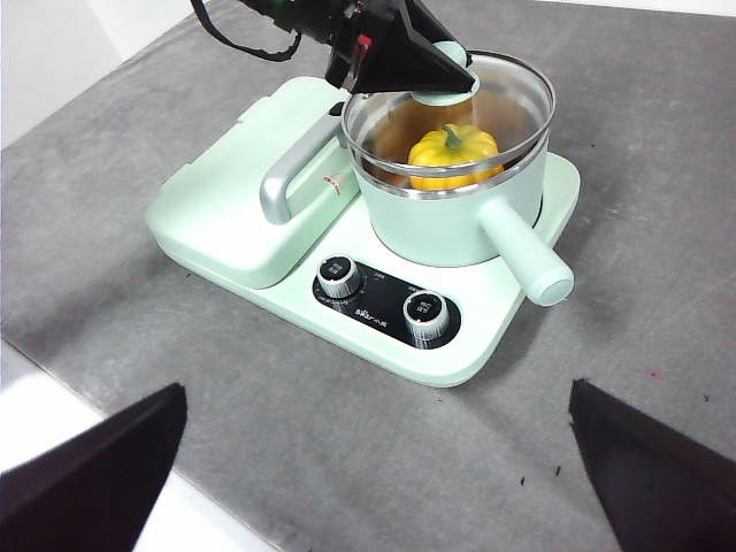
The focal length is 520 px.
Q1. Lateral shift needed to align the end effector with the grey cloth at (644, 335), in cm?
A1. Best guess: 21.5 centimeters to the right.

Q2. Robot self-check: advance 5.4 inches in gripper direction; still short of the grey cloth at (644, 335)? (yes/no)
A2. yes

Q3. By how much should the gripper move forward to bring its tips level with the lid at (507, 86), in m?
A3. About 0.338 meters.

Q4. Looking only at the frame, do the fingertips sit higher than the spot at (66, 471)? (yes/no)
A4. Yes.

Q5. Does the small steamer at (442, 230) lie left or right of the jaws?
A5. The small steamer at (442, 230)? right.

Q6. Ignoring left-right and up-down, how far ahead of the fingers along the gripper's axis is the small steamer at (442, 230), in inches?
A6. The small steamer at (442, 230): 10.8 inches.

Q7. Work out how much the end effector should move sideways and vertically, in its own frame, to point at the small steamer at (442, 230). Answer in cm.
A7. Go 4.9 centimeters to the right and 3.9 centimeters down.

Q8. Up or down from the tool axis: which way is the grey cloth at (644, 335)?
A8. In the gripper's own frame, pointing straight at the grey cloth at (644, 335) requires the gripper to move down.

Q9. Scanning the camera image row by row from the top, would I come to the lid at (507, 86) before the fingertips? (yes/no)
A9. Yes.

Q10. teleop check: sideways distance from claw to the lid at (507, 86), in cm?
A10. 10.4 centimeters to the right, more or less.

